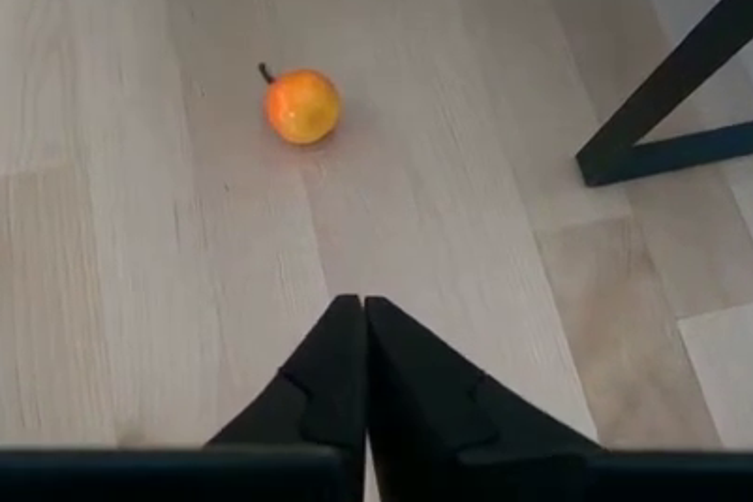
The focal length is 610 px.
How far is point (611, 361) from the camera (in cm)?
25.0
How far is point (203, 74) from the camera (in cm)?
29.0
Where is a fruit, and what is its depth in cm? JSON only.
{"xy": [301, 93], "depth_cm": 25.6}
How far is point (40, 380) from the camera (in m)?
0.247
